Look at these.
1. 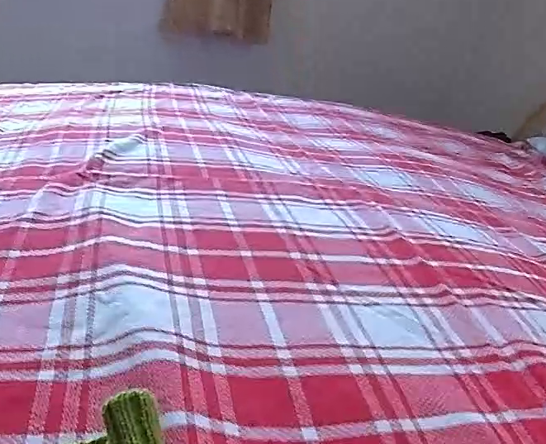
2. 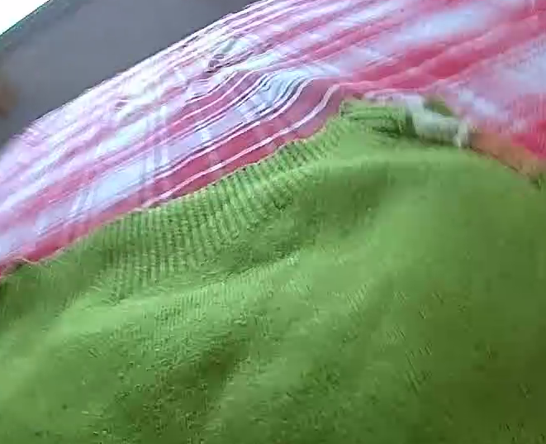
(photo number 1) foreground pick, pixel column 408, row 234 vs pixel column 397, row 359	Pixel column 397, row 359
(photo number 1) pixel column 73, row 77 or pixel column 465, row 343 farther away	Pixel column 73, row 77
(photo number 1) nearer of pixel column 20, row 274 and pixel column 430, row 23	Pixel column 20, row 274
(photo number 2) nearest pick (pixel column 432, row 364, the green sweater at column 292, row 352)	Pixel column 432, row 364
